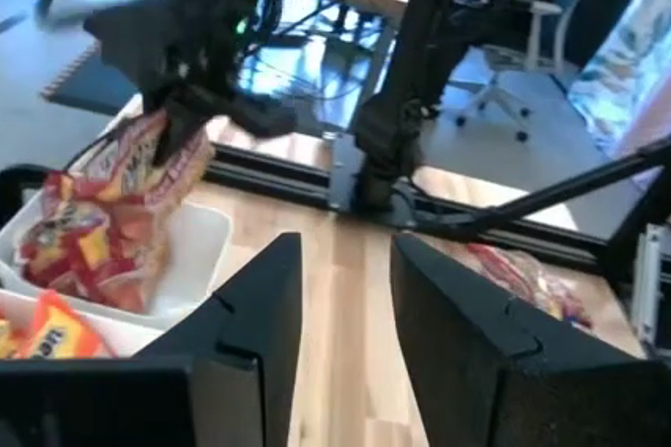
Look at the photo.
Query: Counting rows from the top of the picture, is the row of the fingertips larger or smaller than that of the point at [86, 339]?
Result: Smaller
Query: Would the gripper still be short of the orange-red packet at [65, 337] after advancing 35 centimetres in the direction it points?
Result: No
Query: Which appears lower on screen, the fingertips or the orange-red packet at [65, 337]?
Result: The orange-red packet at [65, 337]
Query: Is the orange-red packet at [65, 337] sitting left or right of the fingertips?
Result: Left
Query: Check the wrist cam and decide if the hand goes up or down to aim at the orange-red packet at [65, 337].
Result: Down
